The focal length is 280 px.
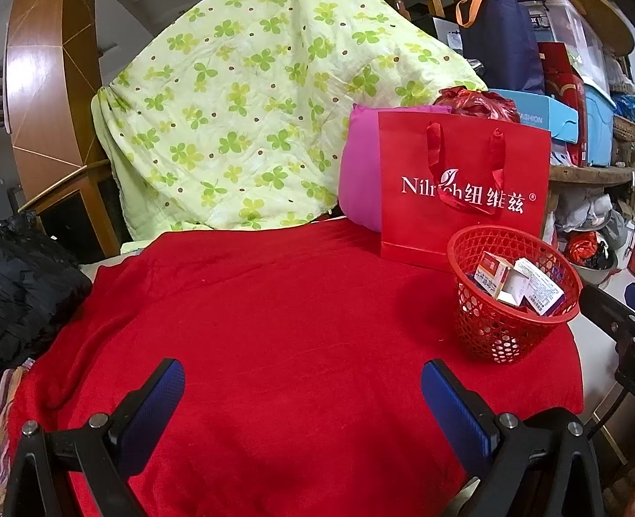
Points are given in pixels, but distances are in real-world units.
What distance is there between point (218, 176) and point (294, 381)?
888mm

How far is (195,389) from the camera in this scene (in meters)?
0.383

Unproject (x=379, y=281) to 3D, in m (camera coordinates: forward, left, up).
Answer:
(0.565, -0.128, -0.047)

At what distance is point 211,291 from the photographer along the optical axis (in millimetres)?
634

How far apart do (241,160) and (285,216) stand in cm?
30.3

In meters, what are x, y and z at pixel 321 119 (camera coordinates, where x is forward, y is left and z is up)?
(0.930, -0.021, 0.504)

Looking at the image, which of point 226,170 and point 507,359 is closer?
point 507,359

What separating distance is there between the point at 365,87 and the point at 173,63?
2.609 feet

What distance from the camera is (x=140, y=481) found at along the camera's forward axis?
0.228 metres

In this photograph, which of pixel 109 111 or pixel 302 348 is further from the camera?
pixel 109 111

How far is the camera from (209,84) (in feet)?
3.003

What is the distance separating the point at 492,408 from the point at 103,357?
0.735m

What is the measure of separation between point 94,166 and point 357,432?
1.194 metres

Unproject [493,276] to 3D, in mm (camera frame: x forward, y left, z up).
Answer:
(333, -245, -20)

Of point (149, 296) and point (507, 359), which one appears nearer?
point (507, 359)

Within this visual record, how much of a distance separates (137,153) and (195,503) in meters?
1.116

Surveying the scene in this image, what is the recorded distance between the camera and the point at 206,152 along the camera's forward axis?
99.6 cm

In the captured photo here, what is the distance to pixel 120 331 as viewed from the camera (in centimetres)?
53.7

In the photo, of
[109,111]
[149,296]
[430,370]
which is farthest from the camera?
[109,111]

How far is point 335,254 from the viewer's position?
68.3cm

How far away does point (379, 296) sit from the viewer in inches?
20.78

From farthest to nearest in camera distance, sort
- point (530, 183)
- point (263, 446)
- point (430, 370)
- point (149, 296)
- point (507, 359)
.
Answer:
point (149, 296) > point (530, 183) > point (507, 359) > point (263, 446) > point (430, 370)

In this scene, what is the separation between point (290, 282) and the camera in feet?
2.016
